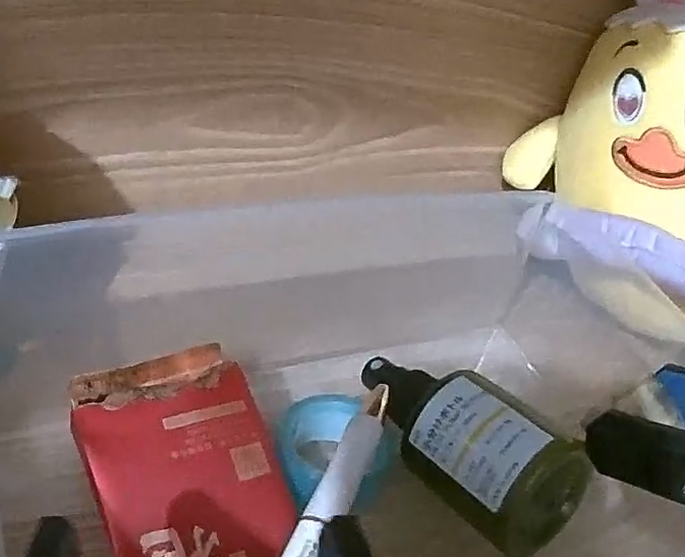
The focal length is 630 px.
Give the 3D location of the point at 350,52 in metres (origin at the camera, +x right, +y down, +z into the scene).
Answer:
(0.008, -0.112, 0.298)

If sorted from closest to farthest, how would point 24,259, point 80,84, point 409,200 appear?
point 24,259
point 409,200
point 80,84

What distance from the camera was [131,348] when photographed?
202mm

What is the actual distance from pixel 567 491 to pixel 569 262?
4.59 inches

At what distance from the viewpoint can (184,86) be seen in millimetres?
270

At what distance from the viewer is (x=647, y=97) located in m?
0.28

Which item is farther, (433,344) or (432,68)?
(432,68)

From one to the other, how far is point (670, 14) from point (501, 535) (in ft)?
0.91

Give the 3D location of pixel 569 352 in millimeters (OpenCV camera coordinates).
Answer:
(102, 29, 264)

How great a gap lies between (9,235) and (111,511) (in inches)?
3.31

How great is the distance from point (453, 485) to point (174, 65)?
20.7cm

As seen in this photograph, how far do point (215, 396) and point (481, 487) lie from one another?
0.08 m

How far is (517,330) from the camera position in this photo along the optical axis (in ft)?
0.95

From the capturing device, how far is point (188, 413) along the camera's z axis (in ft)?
0.58

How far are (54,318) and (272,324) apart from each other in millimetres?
80

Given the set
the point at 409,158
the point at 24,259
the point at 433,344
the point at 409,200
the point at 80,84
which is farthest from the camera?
the point at 409,158

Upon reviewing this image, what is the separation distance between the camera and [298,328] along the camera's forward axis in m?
0.24

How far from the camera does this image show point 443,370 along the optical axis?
0.27 metres

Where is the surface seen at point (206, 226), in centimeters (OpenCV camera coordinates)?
(-4.1, -1.6, 18.8)

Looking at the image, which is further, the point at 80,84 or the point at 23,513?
the point at 80,84

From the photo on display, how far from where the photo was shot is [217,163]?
0.986ft

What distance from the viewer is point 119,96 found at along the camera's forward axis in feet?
0.85

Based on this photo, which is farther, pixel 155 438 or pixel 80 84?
pixel 80 84
